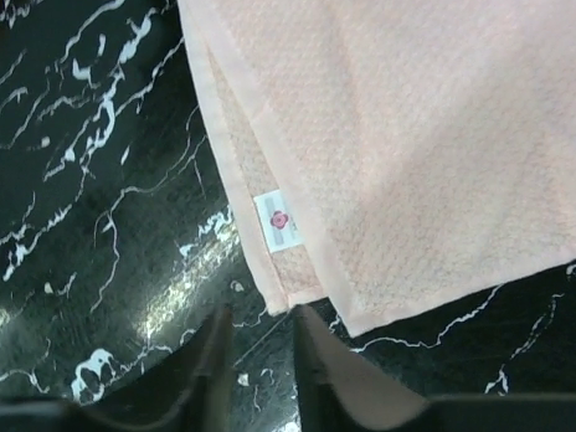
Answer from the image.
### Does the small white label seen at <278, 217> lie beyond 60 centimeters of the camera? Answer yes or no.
No.

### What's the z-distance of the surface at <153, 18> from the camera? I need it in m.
0.281 meters.

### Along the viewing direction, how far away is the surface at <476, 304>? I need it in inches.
8.7 inches.

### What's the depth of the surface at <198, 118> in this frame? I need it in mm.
269 millimeters.

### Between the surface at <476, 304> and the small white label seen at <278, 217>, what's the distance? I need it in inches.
4.0 inches.

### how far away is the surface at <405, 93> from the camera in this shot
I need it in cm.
23.7 centimeters.

